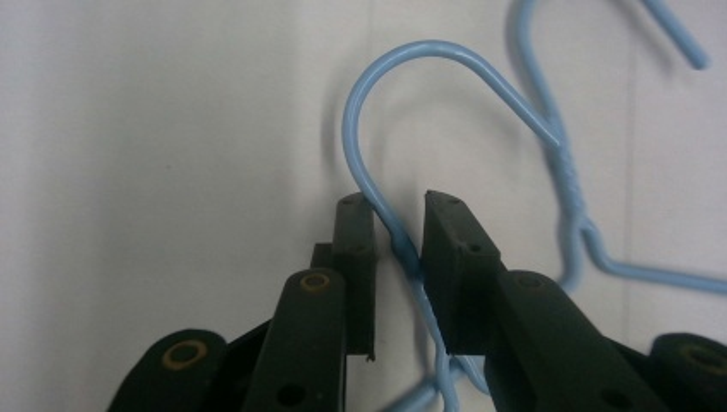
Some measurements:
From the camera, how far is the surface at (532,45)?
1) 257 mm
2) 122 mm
2

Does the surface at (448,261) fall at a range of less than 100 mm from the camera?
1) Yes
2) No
1

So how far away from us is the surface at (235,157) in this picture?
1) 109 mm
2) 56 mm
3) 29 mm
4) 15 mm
1

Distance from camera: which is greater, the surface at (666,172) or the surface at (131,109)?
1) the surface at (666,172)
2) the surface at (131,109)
1

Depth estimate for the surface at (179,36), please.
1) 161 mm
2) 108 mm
2

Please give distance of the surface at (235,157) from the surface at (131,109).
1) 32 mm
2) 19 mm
1

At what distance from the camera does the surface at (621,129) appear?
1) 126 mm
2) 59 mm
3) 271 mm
1

